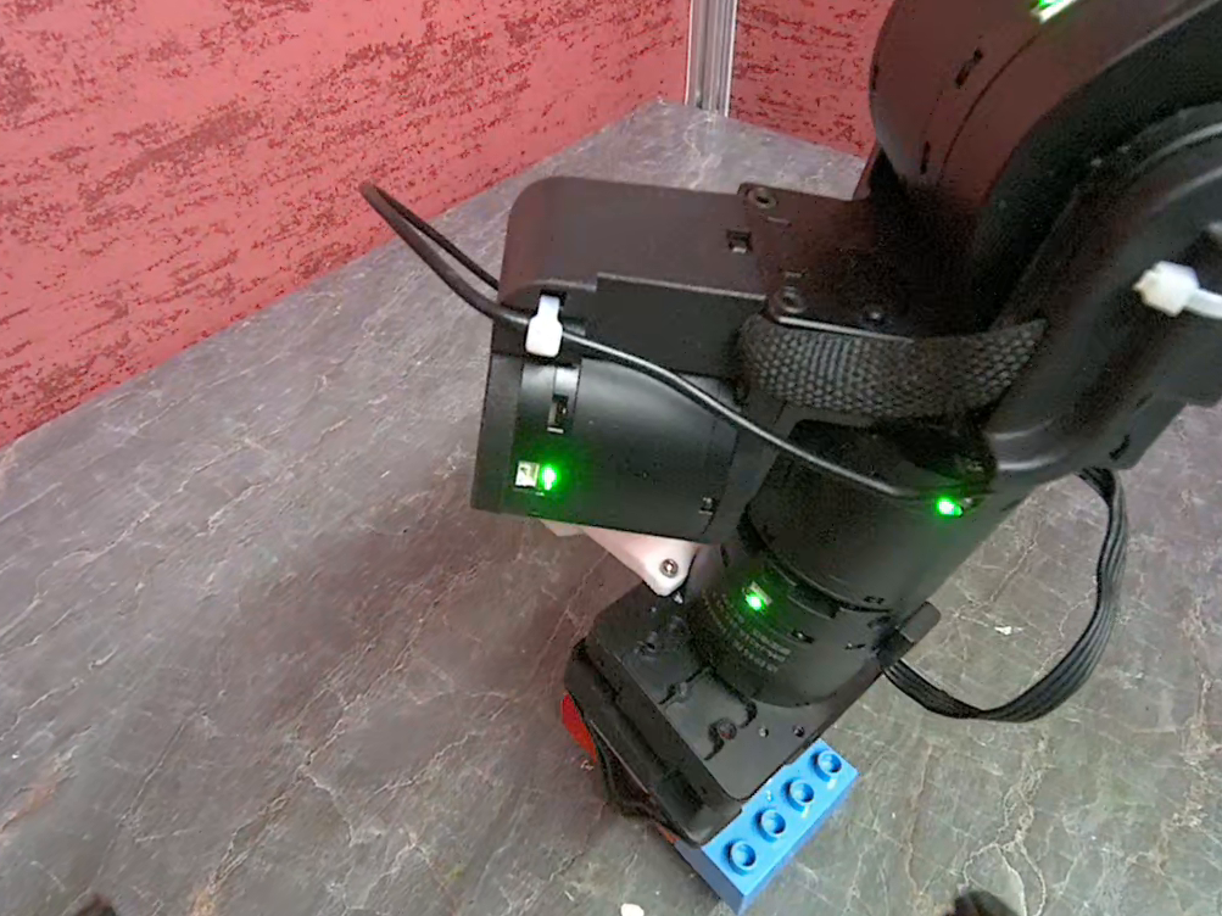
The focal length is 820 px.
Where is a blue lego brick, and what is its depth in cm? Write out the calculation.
Pixel: (801, 797)
Endpoints: (705, 880), (835, 750)
Apparent size = sqrt((835 - 705)**2 + (880 - 750)**2) = 184 px
True size ~ 6.5 cm
Depth = focal length * true size / apparent size = 820 * 6.5 / 184 = 29.0 cm
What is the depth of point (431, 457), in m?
0.50
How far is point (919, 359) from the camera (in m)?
0.15
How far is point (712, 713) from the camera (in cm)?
24.7
